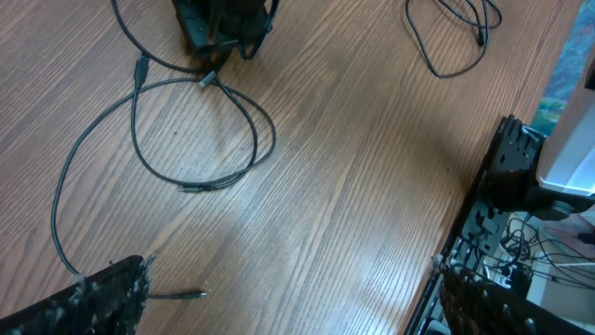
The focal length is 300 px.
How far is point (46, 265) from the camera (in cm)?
34.9
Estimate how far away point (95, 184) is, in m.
0.37
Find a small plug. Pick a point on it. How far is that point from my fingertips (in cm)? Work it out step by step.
Where the fingertips would meet: at (295, 275), depth ≈ 9.5 cm
Small plug: at (141, 70), depth ≈ 40.4 cm
Ahead = object depth − fingertip depth = 40.4 − 9.5 = 30.9 cm
Right of the fingertips ≈ -21.0 cm
Down from the fingertips ≈ -16.6 cm
Total distance = √(ahead² + right² + down²) = √(30.9² + (-21.0)² + (-16.6)²) = 40.9 cm
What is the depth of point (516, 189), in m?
0.42
